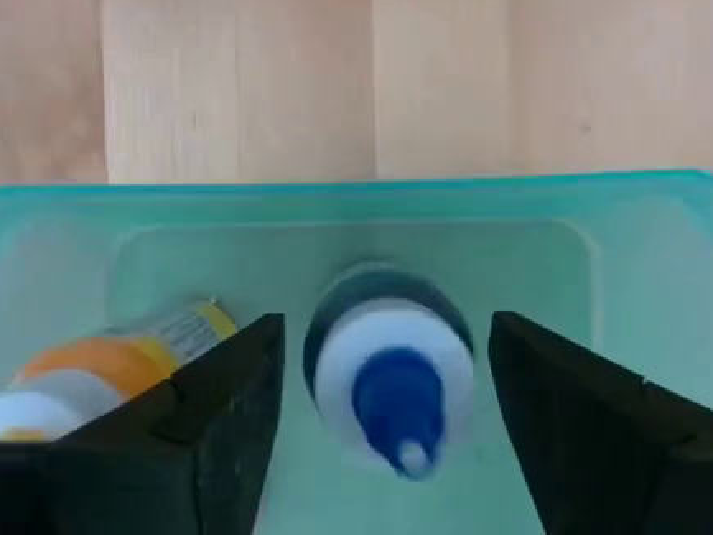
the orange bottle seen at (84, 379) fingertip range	2.3 inches
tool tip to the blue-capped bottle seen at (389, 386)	1.3 inches
